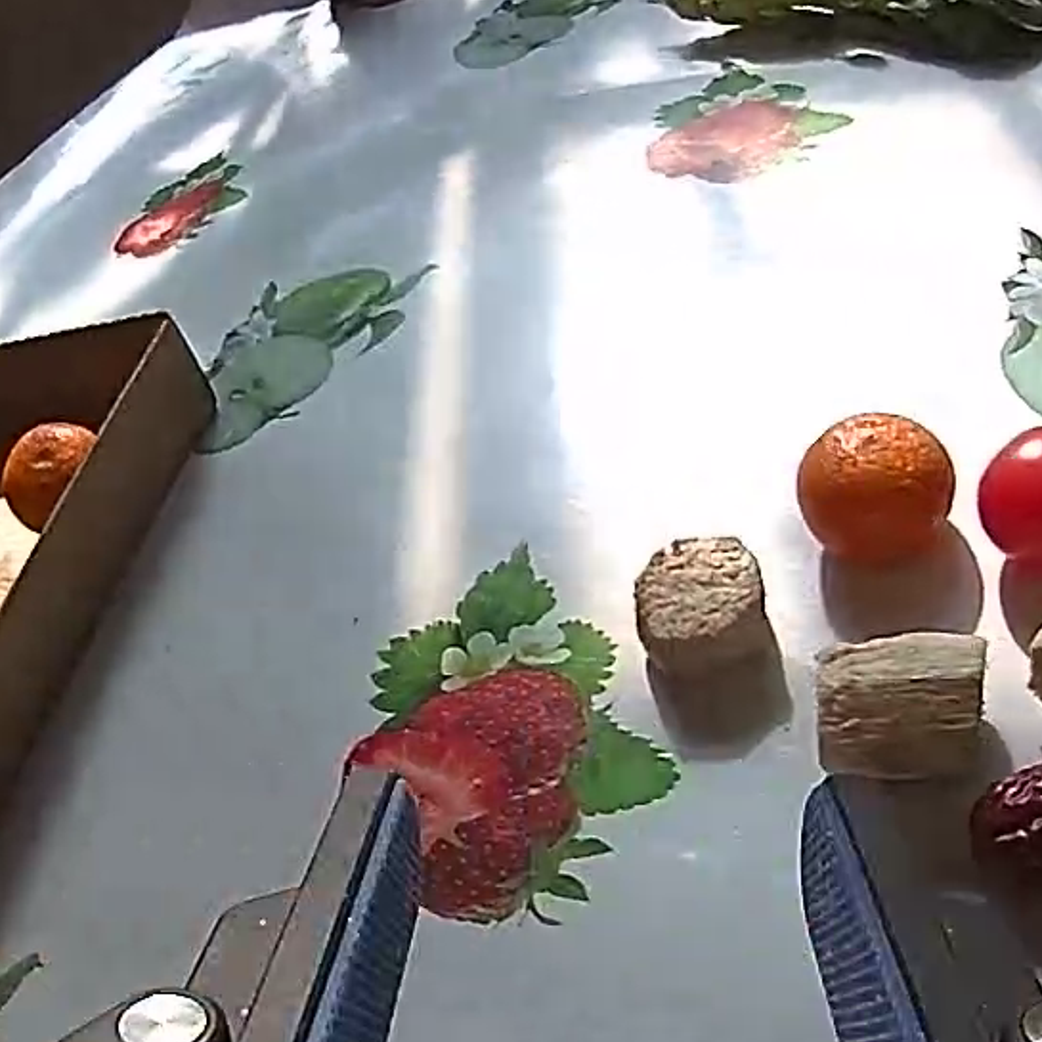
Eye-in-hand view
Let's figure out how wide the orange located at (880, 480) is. 33 millimetres
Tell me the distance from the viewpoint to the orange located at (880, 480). 236 millimetres
